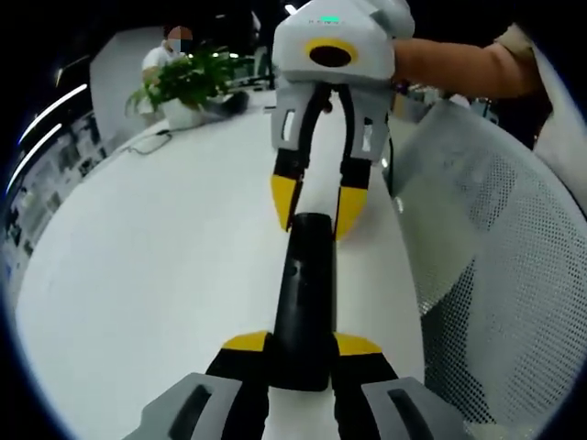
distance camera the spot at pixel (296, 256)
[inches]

About 5.9 inches

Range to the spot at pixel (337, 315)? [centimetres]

About 13.6 centimetres

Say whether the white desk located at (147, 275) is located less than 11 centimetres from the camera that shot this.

No

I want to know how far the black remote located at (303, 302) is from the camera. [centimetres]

About 12.3 centimetres

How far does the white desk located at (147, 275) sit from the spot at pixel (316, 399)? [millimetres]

About 197 millimetres

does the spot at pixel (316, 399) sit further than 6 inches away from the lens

No

